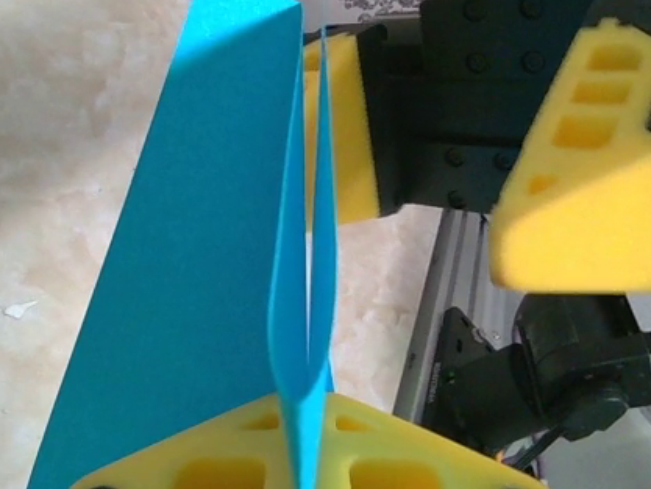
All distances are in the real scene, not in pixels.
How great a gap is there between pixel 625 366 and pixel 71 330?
31.1cm

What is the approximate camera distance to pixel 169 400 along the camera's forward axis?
11.5cm

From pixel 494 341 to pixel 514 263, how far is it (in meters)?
0.502

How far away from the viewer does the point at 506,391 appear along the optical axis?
1.412ft

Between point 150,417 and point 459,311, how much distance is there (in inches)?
18.22

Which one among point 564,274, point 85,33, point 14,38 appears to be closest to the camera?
point 564,274

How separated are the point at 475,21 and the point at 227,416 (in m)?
0.134

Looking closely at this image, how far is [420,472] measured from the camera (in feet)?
0.242

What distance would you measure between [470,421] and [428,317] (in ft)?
0.351

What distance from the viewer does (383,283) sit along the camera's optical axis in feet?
1.647

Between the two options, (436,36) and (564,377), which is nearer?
(436,36)

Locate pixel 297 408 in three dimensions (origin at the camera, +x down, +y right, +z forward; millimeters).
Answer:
(17, -3, 64)

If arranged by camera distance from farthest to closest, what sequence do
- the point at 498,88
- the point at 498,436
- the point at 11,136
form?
the point at 498,436, the point at 11,136, the point at 498,88

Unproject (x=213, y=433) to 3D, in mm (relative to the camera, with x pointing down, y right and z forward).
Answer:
(24, -14, 79)

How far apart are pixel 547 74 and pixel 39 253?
23.4 cm

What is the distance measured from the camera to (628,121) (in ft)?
0.377

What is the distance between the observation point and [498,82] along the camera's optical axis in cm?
17.7

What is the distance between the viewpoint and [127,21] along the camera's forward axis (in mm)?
421

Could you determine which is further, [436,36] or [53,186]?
[53,186]

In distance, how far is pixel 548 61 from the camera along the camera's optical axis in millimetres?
166

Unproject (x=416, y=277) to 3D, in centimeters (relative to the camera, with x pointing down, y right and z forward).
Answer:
(2.8, 7.9, 54.5)

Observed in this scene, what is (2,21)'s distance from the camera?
0.335 meters

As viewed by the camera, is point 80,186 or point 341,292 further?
point 341,292
